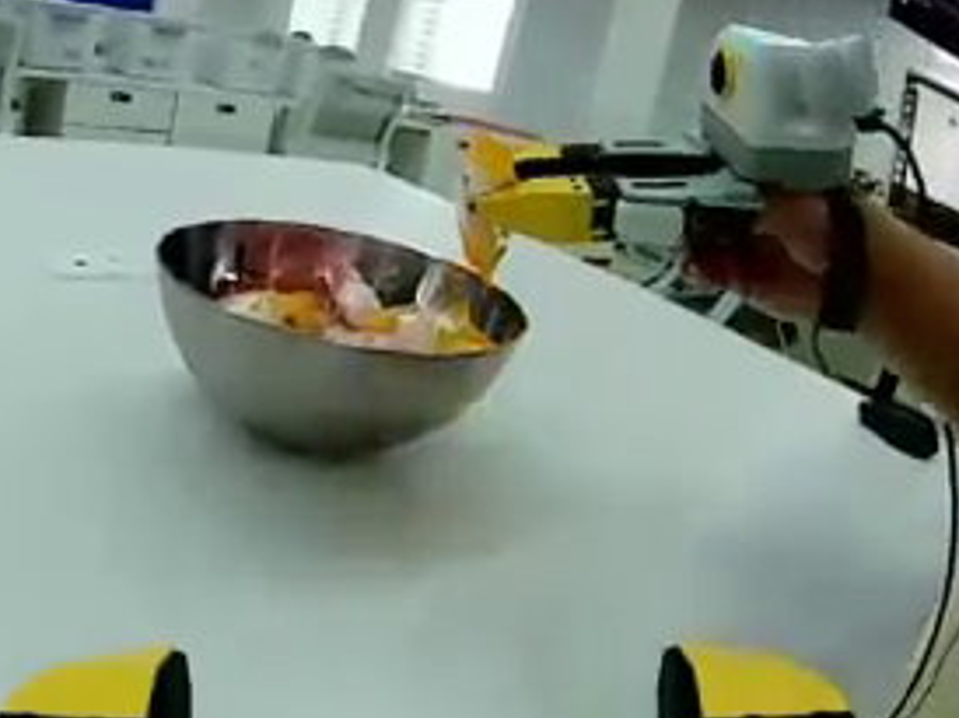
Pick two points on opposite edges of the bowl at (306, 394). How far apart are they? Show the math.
Real span ≈ 15.4 cm
Opposite edges: (167, 310), (493, 375)
Apparent span = √((493 - 167)² + (375 - 310)²) = 332 px
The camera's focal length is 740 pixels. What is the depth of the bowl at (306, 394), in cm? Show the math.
Distance = focal length · real span / apparent span = 740 · 15.4 / 332 = 34.3 cm
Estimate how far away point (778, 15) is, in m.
4.529
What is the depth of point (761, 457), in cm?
51.9
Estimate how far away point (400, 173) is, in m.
3.197
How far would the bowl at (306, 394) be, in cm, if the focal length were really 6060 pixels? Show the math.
Distance = focal length · real span / apparent span = 6060 · 15.4 / 332 = 281.1 cm
